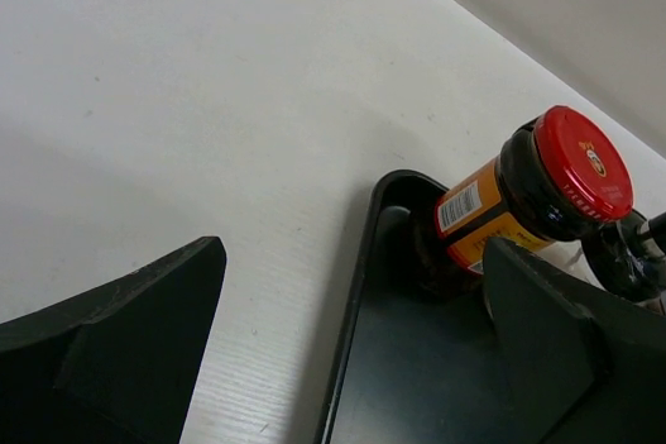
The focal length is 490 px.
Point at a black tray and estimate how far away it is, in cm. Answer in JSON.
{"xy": [417, 416], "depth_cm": 28.0}
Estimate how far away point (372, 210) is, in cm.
30.5
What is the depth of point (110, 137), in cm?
25.9
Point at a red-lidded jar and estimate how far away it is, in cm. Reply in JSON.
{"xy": [557, 182], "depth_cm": 23.3}
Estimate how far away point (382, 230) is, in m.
0.331
